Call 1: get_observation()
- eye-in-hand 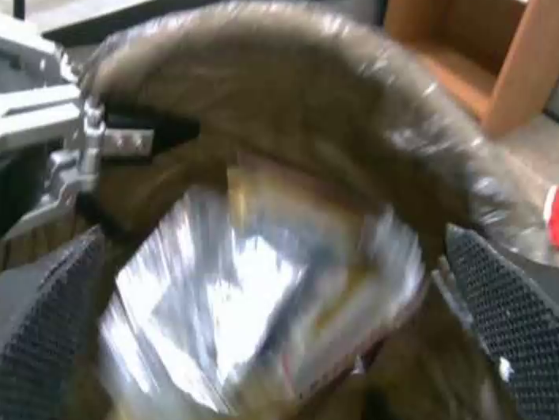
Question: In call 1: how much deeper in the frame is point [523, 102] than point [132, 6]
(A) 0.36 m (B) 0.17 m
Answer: A

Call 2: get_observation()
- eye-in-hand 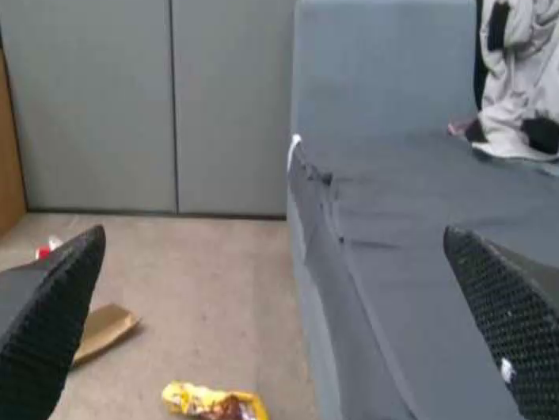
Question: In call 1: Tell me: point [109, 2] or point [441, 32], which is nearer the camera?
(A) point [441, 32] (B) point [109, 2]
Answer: B

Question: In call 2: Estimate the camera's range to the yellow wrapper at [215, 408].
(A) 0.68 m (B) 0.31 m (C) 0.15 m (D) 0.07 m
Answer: A

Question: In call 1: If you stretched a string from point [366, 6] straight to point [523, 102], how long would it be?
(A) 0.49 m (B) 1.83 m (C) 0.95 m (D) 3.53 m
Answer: A

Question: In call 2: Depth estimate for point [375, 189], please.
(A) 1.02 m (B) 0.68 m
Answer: B

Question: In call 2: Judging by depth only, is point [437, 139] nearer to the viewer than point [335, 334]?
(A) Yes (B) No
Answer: B

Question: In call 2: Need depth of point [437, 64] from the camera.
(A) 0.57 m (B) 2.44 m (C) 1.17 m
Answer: C

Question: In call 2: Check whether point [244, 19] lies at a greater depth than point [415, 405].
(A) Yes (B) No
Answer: A

